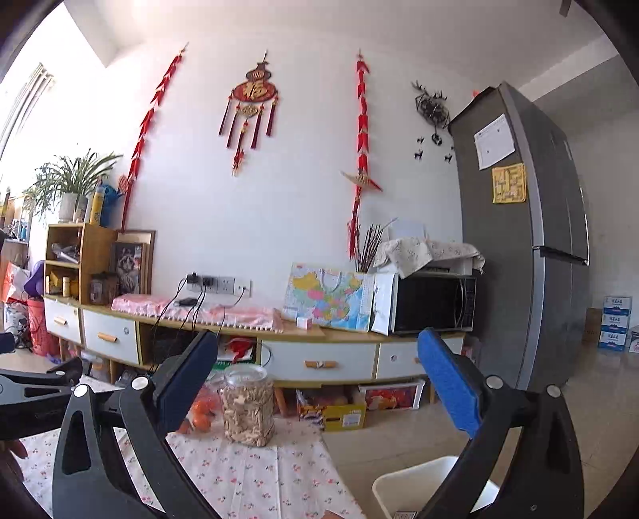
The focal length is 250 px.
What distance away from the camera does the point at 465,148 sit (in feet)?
4.261

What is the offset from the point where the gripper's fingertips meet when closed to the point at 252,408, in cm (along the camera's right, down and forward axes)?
(-12.1, 22.8, 24.4)

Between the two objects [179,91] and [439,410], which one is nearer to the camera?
[439,410]

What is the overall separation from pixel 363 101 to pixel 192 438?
1.771m

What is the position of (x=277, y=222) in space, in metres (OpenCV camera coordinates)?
(-0.215, -0.196, 1.229)

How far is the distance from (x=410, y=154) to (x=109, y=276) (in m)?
1.889

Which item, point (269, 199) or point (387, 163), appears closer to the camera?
point (269, 199)

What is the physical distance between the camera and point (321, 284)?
1.196 metres

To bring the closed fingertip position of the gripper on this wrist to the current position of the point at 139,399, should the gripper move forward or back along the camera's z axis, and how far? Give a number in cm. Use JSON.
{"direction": "back", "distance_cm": 7.6}

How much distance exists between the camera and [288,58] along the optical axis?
1.295 m

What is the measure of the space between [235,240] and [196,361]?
1.178 m

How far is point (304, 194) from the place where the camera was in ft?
4.126

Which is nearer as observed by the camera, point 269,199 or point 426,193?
point 269,199

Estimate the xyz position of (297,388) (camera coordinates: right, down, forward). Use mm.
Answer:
(-95, 547, 956)

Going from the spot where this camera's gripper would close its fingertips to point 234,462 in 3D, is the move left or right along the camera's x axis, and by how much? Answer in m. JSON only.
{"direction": "left", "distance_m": 0.150}

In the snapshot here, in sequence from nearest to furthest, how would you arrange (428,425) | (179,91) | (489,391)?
1. (489,391)
2. (428,425)
3. (179,91)

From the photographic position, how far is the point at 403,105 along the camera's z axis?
1404 millimetres

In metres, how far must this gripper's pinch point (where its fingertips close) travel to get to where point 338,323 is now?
1.030

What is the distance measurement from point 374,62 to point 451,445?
7.787ft

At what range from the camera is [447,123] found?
1.452 m

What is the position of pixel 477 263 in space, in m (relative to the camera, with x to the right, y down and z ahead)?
(0.753, 0.012, 1.003)

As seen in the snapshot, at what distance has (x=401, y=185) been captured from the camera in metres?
1.347

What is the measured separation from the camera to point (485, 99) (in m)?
1.009

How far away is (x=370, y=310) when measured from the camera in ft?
3.736

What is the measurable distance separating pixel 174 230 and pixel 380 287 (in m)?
1.085

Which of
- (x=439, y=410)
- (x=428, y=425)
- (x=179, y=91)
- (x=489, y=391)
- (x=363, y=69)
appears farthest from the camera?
(x=363, y=69)

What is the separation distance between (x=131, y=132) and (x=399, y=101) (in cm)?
183.6
